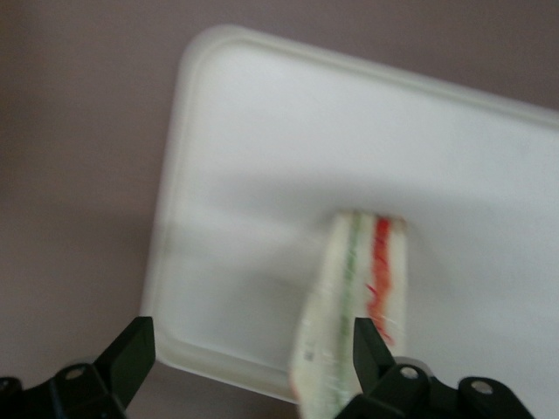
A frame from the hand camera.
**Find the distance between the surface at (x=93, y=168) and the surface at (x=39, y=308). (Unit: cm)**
14.2

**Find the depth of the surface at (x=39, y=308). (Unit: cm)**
29.6

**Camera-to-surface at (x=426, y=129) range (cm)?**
22.3

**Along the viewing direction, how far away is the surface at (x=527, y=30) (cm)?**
20.4

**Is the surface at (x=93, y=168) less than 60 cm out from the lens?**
Yes

